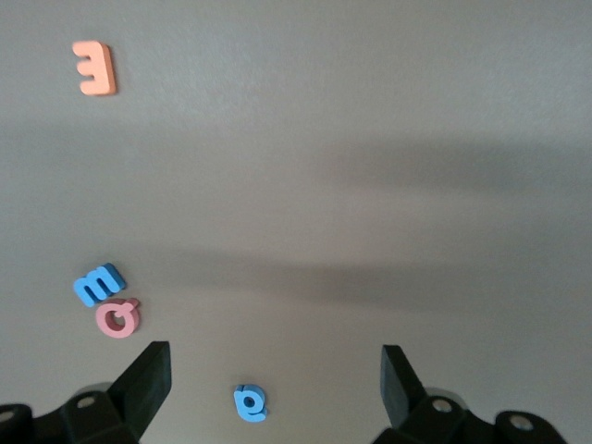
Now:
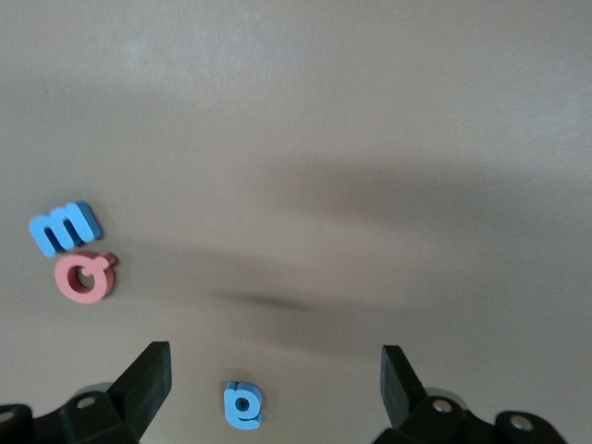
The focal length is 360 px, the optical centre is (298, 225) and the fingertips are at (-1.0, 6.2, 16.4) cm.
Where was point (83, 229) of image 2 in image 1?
[111, 284]
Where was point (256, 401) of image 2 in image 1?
[260, 399]
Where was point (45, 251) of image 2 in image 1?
[87, 302]
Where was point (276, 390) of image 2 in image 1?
[277, 389]
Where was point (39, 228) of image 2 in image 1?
[80, 287]
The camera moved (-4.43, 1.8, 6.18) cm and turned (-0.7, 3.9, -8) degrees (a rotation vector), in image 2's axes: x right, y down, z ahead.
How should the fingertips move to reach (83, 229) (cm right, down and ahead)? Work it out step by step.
In image 1: (111, 284)
Lens distortion: small
Without the rotation = (111, 284) rotated by (0.7, -3.9, 8) degrees = (73, 252)
Disparity in y = 252 - 229 = 23 px
Pixels from centre = 252 - 225 = 27 px
Depth = (focal length * move down - pixels from centre * move ahead) / disparity = (360 * 1.8 - 27 * 6.18) / 23 = (648 - 166.86) / 23 = 481.14 / 23 = 20.9 cm
Right of the camera = (x - centre x) * depth / focal length = (83 - 298) * 20.9 / 360 = -12.5 cm
Down from the camera = (y - centre y) * depth / focal length = (229 - 225) * 20.9 / 360 = 0.2 cm
From the fingertips = (right, down, depth) - fingertips = (-12.5, 0.2, 20.9) - (-1.0, 6.2, 16.4) = (-11.5, -6.0, 4.5) cm
Would the fingertips close on that exact spot? no
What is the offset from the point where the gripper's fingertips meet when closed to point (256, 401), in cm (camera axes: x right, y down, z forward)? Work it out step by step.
In image 1: (260, 399)
Lens distortion: small
Without the rotation = (260, 399) rotated by (0.7, -3.9, 8) degrees = (212, 387)
Disparity in x = 212 - 256 = -44 px
Pixels from centre = 212 - 298 = -86 px
Depth = (focal length * move right - pixels from centre * move ahead) / disparity = (360 * (-4.43) - (-86) * 6.18) / (-44) = (-1594.8 - (-531.48)) / (-44) = -1063.32 / (-44) = 24.2 cm
Right of the camera = (x - centre x) * depth / focal length = (256 - 298) * 24.2 / 360 = -2.8 cm
Down from the camera = (y - centre y) * depth / focal length = (401 - 225) * 24.2 / 360 = 11.8 cm
From the fingertips = (right, down, depth) - fingertips = (-2.8, 11.8, 24.2) - (-1.0, 6.2, 16.4) = (-1.8, 5.6, 7.8) cm
Would the fingertips close on that exact spot? no
